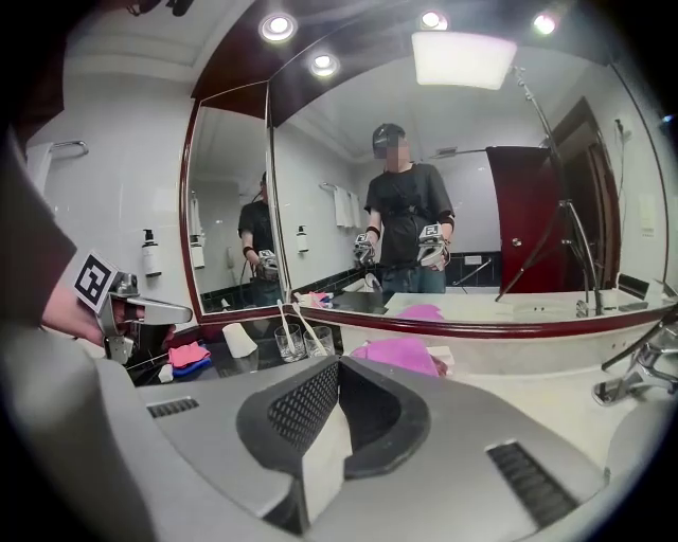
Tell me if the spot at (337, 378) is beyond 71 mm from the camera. Yes.
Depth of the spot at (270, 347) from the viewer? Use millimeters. 511 mm.
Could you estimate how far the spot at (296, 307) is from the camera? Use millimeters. 459 mm.
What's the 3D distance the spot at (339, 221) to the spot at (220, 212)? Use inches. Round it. 53 in.
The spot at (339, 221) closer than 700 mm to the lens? No.
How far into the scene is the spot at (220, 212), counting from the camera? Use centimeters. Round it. 145 cm.
